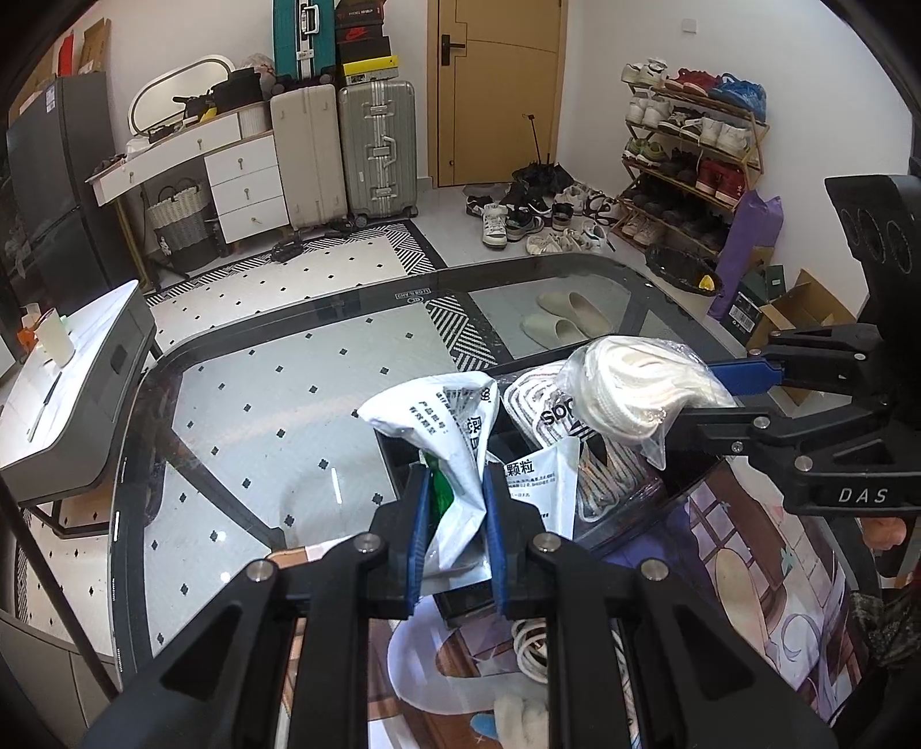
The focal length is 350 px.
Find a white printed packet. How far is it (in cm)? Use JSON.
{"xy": [446, 414], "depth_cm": 11.0}
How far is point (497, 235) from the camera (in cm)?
139.4
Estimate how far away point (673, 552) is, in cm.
19.0
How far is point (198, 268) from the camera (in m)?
1.394
